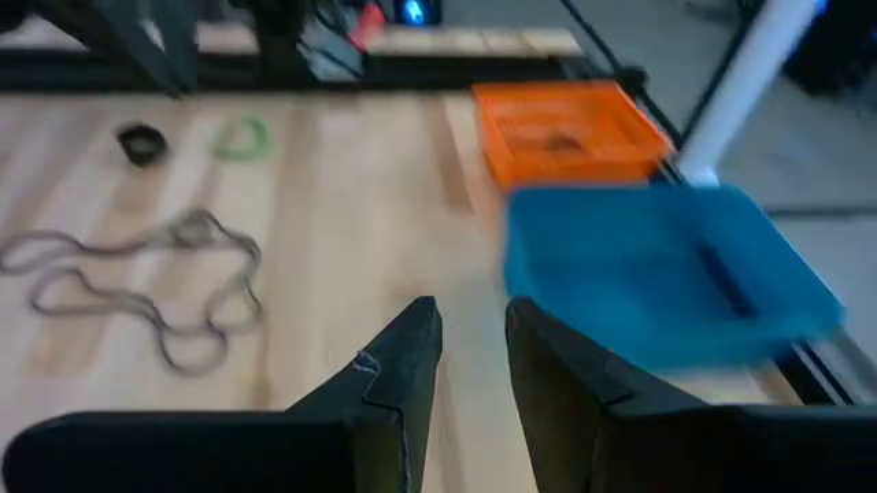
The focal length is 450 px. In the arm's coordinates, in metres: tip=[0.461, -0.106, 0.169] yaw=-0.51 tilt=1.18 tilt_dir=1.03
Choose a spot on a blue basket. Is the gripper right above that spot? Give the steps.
Blue basket: at (662, 266)
Where the gripper would land: below the image
Gap right in the image ≈ 0.183 m
Gap up in the image ≈ 0.184 m
Image right, in the arm's axes = (cos(yaw), sin(yaw)) = (cos(-0.51), sin(-0.51)) = (0.873, -0.488)
Image up, in the arm's axes = (-sin(yaw), cos(yaw)) = (0.488, 0.873)
Move = gap right * image right + gap up * image up = 0.183 * (0.873, -0.488) + 0.184 * (0.488, 0.873) = (0.250, 0.071) m
Goal = tip + move = (0.461, -0.106) + (0.250, 0.071) = (0.711, -0.035) m
Distance to move = sqrt(0.250^2 + 0.071^2) = 0.260 m
Lined up (within 0.02 m)? 0.260 >= 0.02, so no
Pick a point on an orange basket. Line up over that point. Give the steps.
Orange basket: at (567, 134)
Where the gripper would land: below the image
Gap right in the image ≈ 0.136 m
Gap up in the image ≈ 0.353 m
Image right, in the arm's axes = (cos(yaw), sin(yaw)) = (cos(-0.51), sin(-0.51)) = (0.873, -0.488)
Image up, in the arm's axes = (-sin(yaw), cos(yaw)) = (0.488, 0.873)
Move = gap right * image right + gap up * image up = 0.136 * (0.873, -0.488) + 0.353 * (0.488, 0.873) = (0.291, 0.242) m
Goal = tip + move = (0.461, -0.106) + (0.291, 0.242) = (0.752, 0.136) m
Distance to move = sqrt(0.291^2 + 0.242^2) = 0.378 m
Already lined up (within 0.02 m)? 0.378 >= 0.02, so no
